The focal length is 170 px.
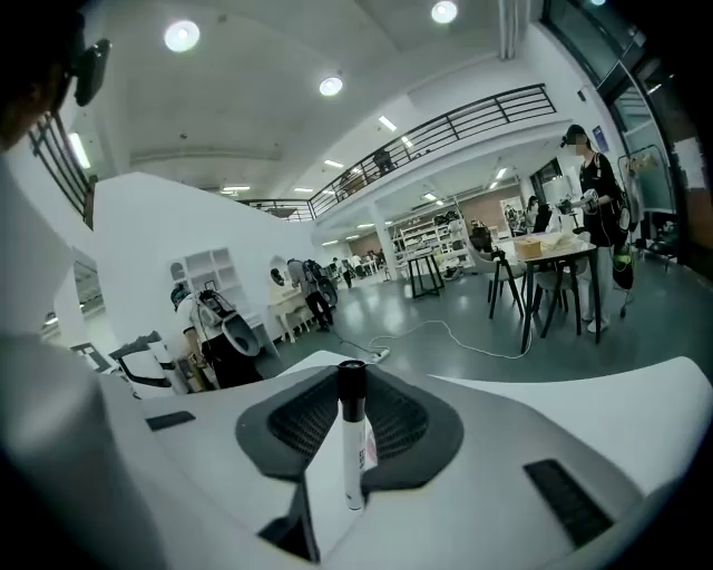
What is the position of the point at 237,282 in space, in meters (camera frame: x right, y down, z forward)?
(-1.858, 0.003, 2.400)

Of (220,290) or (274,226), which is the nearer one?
(220,290)

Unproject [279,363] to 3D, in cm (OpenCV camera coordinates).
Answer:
(-107.7, 117.9, 218.3)

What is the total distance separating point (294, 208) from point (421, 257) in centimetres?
454.0

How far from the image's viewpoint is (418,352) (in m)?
1.546

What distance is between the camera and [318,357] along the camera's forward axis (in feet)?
2.119

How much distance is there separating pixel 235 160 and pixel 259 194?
163.6cm

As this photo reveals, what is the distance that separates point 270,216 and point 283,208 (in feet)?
7.053

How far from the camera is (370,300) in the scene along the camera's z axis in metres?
3.711

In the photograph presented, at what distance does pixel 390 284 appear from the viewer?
442.0 centimetres

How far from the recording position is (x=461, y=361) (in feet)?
3.953

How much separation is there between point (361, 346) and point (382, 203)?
4243 millimetres

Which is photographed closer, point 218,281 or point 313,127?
point 218,281

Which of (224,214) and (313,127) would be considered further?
(313,127)

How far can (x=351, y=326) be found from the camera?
8.858 ft

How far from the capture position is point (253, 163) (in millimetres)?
4540

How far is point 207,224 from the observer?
2.130 metres

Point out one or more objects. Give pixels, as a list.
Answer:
- marker [353, 446]
